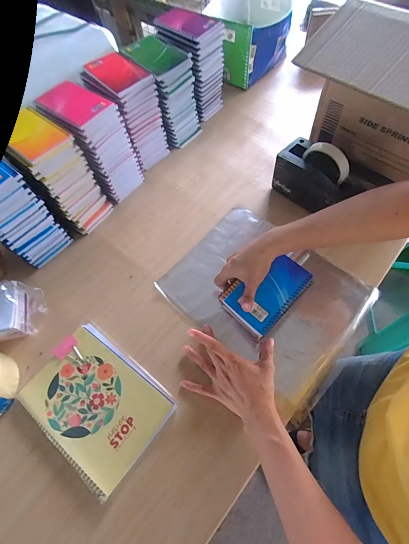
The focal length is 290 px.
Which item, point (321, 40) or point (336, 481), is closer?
point (321, 40)

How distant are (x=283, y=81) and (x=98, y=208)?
692mm

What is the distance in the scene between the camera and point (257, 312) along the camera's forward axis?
472 millimetres

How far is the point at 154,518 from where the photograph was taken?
1.338 feet

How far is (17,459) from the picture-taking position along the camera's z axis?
1.475ft

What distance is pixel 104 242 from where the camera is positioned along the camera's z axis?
0.644 meters

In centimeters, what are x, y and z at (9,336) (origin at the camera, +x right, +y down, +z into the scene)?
(-35.0, 11.6, 51.9)

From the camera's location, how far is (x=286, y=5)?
0.838 meters

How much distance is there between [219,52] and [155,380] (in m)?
0.773

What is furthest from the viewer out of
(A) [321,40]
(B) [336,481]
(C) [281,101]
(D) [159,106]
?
(C) [281,101]

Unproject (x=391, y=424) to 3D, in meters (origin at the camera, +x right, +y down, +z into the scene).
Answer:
(0.191, 0.156, 0.296)

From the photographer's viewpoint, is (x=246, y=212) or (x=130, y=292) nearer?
(x=130, y=292)

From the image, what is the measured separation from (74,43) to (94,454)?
1.016 metres

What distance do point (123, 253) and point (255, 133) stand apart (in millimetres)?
483

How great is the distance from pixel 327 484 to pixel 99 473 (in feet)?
1.505

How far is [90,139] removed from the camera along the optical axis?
553mm

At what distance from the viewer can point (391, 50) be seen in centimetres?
40.4

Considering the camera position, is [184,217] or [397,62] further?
[184,217]

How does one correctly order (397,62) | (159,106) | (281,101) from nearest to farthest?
(397,62)
(159,106)
(281,101)

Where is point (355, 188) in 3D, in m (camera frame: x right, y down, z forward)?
(0.297, -0.163, 0.568)

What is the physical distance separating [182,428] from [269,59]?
3.232ft

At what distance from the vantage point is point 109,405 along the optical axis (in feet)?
1.553

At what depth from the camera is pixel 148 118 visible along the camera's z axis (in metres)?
0.653
